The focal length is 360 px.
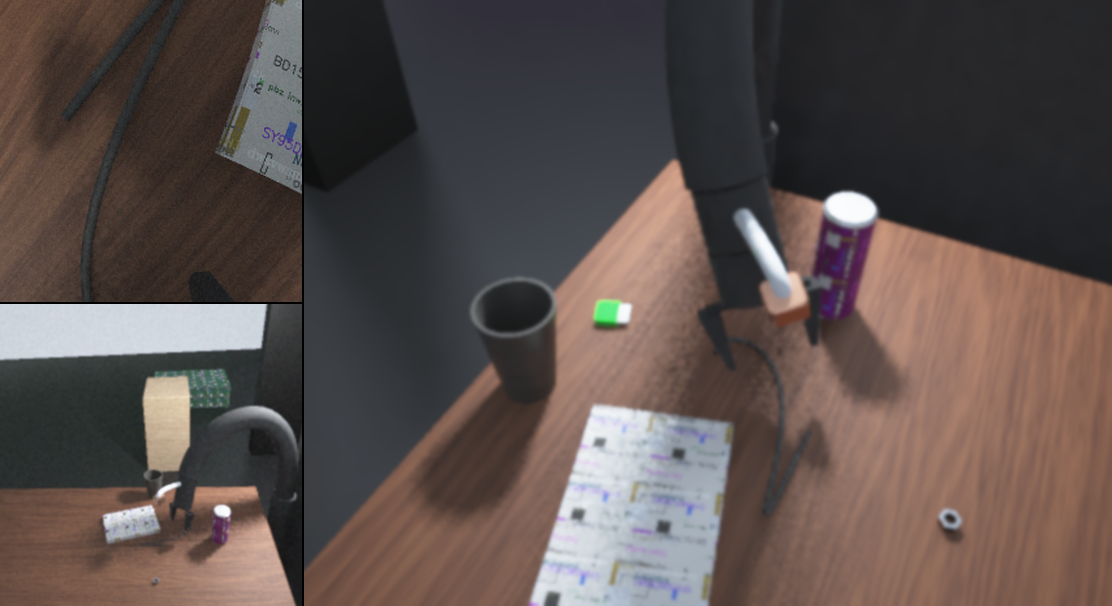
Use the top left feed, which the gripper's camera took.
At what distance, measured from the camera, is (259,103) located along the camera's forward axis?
0.496ft

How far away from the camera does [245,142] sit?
0.500 ft

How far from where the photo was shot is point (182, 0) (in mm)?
157

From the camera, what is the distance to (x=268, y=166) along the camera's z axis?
0.502ft

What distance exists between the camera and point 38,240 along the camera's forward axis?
17.0 cm

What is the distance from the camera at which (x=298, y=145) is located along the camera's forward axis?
0.152 meters

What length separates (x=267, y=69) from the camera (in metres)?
0.150

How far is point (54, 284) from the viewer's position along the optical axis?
171mm

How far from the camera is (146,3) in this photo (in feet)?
0.532
